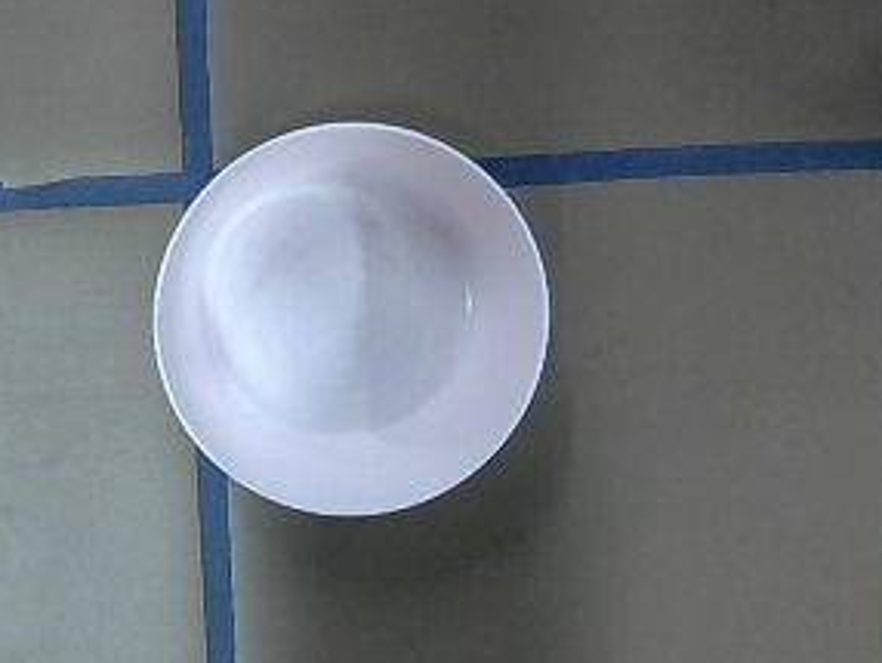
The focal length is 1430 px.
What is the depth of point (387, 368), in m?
0.477
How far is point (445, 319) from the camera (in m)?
0.473
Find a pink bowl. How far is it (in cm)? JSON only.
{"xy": [350, 322], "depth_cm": 47.5}
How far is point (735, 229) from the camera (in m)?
0.476
